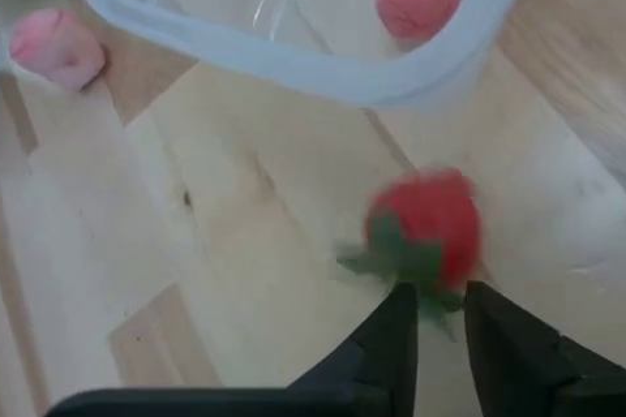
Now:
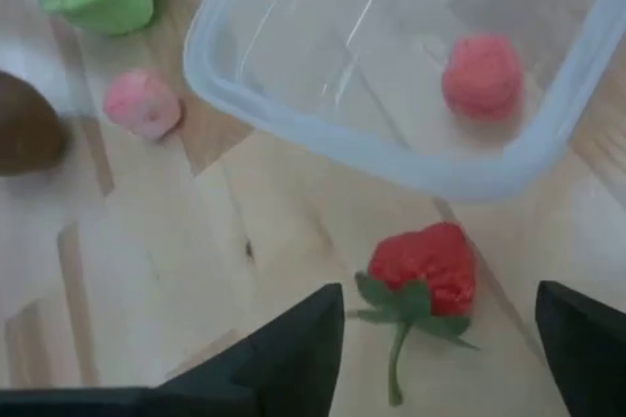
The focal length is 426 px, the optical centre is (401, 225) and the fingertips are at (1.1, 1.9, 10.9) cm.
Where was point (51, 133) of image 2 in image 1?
out of view
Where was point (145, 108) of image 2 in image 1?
[57, 50]
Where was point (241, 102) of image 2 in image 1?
[155, 22]
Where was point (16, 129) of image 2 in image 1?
out of view
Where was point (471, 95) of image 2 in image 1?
[403, 8]
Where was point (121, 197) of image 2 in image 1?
[46, 154]
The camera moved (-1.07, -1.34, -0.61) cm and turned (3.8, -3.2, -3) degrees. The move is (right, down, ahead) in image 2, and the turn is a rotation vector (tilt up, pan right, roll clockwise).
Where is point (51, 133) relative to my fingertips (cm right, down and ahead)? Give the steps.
Match in image 1: out of view, so can't triangulate
Depth by eye ≈ 21.8 cm
Right of the camera ≈ -18.2 cm
Down from the camera ≈ -4.8 cm
Offset = (right, down, depth) − fingertips = (-18.2, -4.8, 21.8) − (1.1, 1.9, 10.9) = (-19.3, -6.7, 10.9) cm
If I closed now, would that point be between the fingertips? no
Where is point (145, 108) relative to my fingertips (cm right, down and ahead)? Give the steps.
Match in image 1: (57, 50)
Lens distortion: small
Corrected for the turn = (57, 50) rotated by (-3.8, 3.2, 3) degrees = (111, 73)
Parallax in y = 73 − 108 = -35 px
Pixels from centre = 73 − 225 = -152 px
Depth = (focal length × move down − pixels from centre × move ahead) ÷ parallax = (426 × (-1.34) − (-152) × (-0.61)) ÷ (-35) = (-570.84 − 92.72) ÷ (-35) = -663.56 ÷ (-35) = 19.0 cm
Right of the camera = (x − centre x) × depth ÷ focal length = (145 − 401) × 19.0 ÷ 426 = -11.4 cm
Down from the camera = (y − centre y) × depth ÷ focal length = (108 − 225) × 19.0 ÷ 426 = -5.2 cm
Offset = (right, down, depth) − fingertips = (-11.4, -5.2, 19.0) − (1.1, 1.9, 10.9) = (-12.5, -7.1, 8.1) cm
If I closed now, would that point be between the fingertips? no
